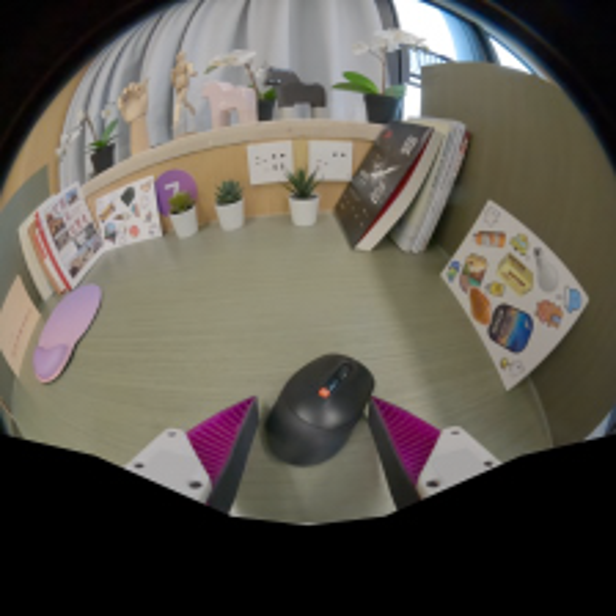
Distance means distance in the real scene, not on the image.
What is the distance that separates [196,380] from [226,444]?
0.14 metres

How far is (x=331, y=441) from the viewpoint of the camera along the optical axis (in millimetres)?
145

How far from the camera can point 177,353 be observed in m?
0.24

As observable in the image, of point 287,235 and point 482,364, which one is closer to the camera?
point 482,364

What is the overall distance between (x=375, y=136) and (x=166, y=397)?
55.7 cm

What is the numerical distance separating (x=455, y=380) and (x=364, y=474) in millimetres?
135

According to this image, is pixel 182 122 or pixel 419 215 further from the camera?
pixel 182 122

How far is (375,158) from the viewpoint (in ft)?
1.23

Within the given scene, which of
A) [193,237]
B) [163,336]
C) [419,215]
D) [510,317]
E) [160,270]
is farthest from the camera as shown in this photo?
[193,237]

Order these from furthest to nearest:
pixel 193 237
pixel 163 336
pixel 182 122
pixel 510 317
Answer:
pixel 182 122 → pixel 193 237 → pixel 163 336 → pixel 510 317

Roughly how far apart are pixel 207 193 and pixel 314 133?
0.26 metres

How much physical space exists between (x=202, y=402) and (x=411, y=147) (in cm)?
42.7

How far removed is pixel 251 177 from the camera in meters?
0.43

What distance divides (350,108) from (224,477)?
3.076 feet

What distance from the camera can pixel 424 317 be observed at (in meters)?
0.27

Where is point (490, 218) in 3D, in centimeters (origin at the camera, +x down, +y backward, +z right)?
(-12.3, -24.2, 25.2)

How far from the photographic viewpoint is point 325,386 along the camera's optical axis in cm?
15.2

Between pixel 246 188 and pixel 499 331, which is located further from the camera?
pixel 246 188

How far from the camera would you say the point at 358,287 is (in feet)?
1.04

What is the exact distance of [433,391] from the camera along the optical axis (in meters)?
0.20

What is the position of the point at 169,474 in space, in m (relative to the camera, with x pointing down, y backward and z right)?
(0.063, -0.061, -0.052)

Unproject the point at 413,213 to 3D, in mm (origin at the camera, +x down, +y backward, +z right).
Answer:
(-152, -341, 170)

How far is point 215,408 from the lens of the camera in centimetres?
19.7
